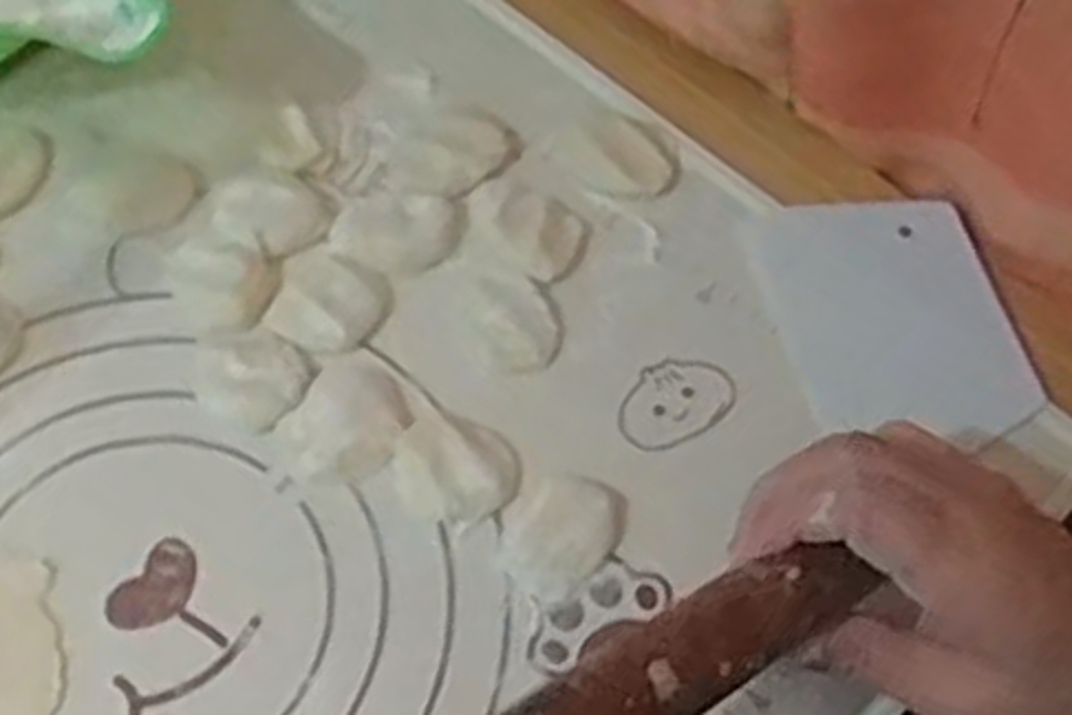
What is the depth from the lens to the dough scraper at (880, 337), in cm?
49.7
